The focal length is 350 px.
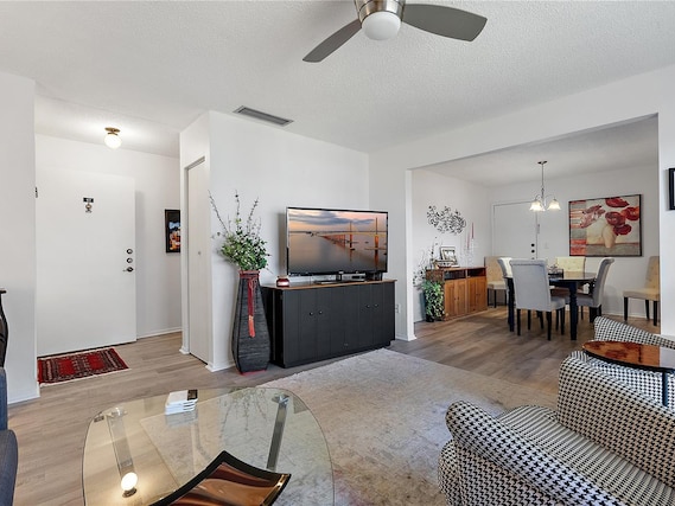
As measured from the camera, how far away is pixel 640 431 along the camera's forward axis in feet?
3.51

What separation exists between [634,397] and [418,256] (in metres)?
4.68

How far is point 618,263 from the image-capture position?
18.8 ft

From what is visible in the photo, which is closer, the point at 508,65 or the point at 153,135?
the point at 508,65

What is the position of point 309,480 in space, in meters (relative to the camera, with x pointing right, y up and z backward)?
(-0.10, -0.80, -1.22)

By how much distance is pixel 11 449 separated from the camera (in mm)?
1256

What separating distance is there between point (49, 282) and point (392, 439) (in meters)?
4.09

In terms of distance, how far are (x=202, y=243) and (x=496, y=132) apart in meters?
3.21

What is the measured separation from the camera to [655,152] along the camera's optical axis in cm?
464

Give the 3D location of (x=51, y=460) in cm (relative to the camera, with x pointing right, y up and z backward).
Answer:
(-157, -114, -197)

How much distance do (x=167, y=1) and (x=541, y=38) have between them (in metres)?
2.22

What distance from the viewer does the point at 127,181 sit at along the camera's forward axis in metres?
4.47

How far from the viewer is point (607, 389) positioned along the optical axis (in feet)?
3.93

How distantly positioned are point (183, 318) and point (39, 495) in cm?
244

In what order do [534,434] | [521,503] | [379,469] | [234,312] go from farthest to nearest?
[234,312] > [379,469] > [534,434] > [521,503]

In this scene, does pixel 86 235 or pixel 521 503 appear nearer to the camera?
pixel 521 503

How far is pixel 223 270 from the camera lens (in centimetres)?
346

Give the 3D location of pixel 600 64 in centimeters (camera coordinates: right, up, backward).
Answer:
(191, 137, -244)

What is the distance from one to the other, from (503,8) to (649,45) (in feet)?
3.88

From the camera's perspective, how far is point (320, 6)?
192 cm

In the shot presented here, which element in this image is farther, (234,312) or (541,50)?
(234,312)

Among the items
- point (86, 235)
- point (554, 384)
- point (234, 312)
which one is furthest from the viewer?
point (86, 235)

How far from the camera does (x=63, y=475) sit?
1828 mm
